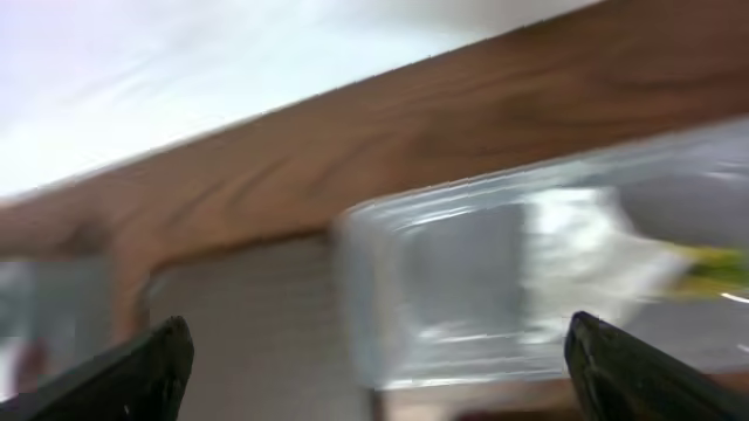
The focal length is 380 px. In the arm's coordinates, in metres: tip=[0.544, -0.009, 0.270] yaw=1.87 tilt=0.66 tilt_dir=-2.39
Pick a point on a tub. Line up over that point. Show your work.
Tub: pixel (469, 291)
Where the gripper would land: (467, 291)
Gap right in the image ≈ 0.002 m
Gap up in the image ≈ -0.001 m
Image right, in the arm's axes = (cos(yaw), sin(yaw)) = (cos(1.87), sin(1.87)) = (-0.295, 0.956)
Image up, in the arm's axes = (-sin(yaw), cos(yaw)) = (-0.956, -0.295)
Move = gap right · image right + gap up · image up = 0.002 · (-0.295, 0.956) + (-0.001) · (-0.956, -0.295) = (0.000, 0.002) m
New position = tip + move = (0.544, -0.009) + (0.000, 0.002) = (0.544, -0.007) m
Distance to move = √(0.000² + 0.002²) = 0.002 m
Lined up before moving (within 0.02 m)? 0.002 < 0.02, so yes
